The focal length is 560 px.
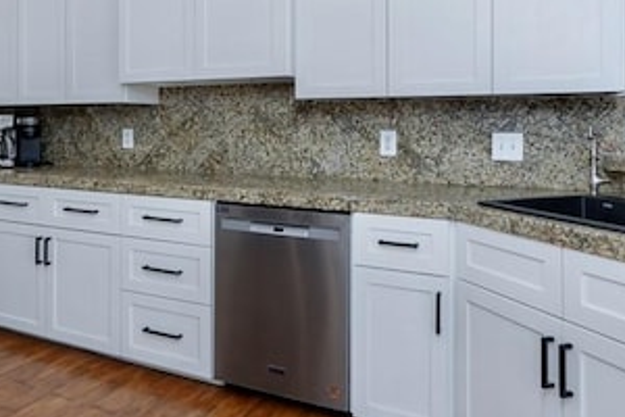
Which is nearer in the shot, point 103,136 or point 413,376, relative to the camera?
point 413,376

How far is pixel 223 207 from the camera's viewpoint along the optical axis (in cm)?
252

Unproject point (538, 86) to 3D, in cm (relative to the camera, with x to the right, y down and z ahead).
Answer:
(88, -49, 225)

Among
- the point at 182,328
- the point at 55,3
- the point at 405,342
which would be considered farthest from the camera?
the point at 55,3

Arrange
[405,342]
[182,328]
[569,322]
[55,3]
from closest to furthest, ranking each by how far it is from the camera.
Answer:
[569,322] → [405,342] → [182,328] → [55,3]

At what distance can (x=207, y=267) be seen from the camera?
2592 millimetres

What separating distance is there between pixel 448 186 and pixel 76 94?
2224 millimetres

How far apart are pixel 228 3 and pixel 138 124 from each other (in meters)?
1.16

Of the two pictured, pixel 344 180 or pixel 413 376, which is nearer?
pixel 413 376

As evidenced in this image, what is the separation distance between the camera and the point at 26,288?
306cm

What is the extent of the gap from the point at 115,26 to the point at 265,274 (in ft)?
5.76

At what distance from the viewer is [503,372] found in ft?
6.49

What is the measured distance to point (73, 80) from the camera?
326 cm

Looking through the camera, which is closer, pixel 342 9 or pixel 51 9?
pixel 342 9

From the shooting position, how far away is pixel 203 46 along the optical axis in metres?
2.77

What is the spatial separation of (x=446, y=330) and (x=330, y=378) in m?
0.54

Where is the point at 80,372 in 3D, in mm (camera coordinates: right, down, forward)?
(-1141, 778, 2795)

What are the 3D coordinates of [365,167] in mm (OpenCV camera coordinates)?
(258, -221, 2896)

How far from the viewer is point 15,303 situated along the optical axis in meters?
3.10

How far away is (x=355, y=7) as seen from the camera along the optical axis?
2.48 m

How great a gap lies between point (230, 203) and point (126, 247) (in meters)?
0.64

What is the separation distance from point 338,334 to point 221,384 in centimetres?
68

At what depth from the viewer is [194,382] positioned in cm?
274
